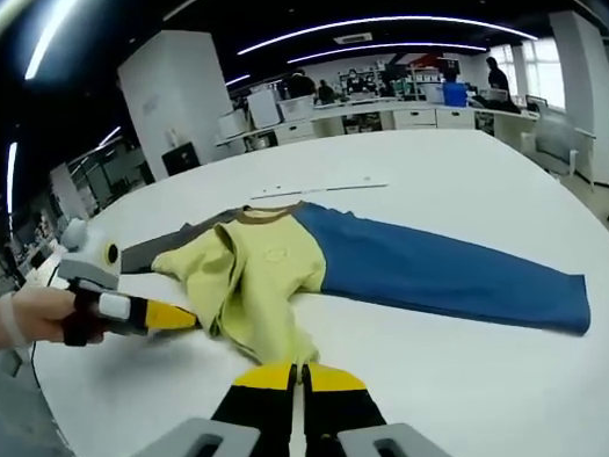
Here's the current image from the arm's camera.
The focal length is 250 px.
the spot at (208, 92) z distance from camera:
250 cm
the spot at (375, 236) to the white worktop at (469, 381) straight line:
20 cm
viewer distance to the white worktop at (469, 381):
12 cm
direct distance the spot at (222, 324)–the spot at (180, 164):
259 cm
z offset the spot at (304, 107) from the spot at (331, 292):
187 cm
the spot at (375, 236) range from camera:
30 cm
farther from lens, the spot at (222, 324) or the spot at (173, 178):
The spot at (173, 178)
Distance (the spot at (331, 292), the spot at (173, 178)):
127 cm
